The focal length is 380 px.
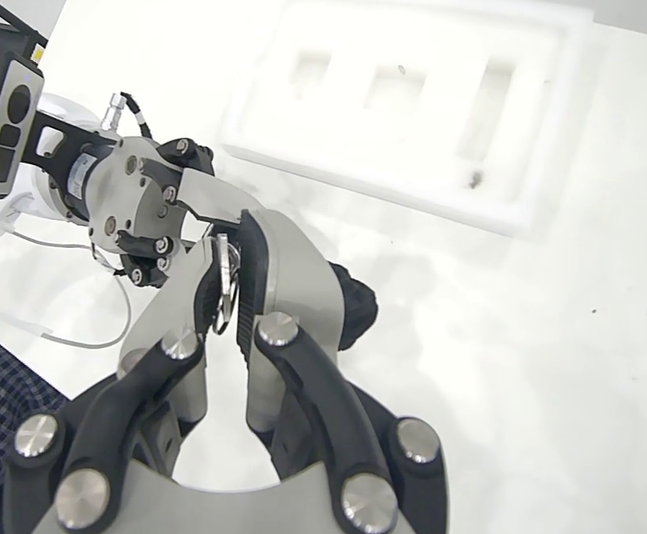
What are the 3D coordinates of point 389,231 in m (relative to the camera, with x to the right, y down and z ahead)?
(0.064, -0.036, 0.402)

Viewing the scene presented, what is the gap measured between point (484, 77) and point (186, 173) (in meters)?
0.311

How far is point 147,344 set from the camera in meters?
0.084

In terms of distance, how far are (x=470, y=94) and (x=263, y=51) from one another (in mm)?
220

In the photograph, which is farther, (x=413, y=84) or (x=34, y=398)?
(x=34, y=398)

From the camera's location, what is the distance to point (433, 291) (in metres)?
0.391

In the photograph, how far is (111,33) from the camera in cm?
47.1

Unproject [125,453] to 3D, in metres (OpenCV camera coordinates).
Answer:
(-0.033, 0.032, 0.060)

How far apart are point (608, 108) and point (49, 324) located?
0.674m

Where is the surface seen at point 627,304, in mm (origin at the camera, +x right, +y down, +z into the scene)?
(257, 32, 365)

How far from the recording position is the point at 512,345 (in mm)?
378

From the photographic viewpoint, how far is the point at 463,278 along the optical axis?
0.388 meters

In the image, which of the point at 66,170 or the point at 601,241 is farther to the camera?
the point at 601,241

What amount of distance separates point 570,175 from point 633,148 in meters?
0.057

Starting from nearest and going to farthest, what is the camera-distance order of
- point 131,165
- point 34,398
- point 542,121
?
1. point 131,165
2. point 542,121
3. point 34,398

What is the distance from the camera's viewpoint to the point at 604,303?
14.49 inches

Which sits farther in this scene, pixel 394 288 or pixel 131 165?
pixel 394 288

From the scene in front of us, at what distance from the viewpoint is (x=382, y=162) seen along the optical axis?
374 millimetres

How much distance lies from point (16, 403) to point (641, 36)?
0.999m

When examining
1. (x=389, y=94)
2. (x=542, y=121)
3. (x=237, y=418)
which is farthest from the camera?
(x=237, y=418)

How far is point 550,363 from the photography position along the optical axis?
1.221ft

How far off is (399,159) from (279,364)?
32.7cm

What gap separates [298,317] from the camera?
0.095 metres
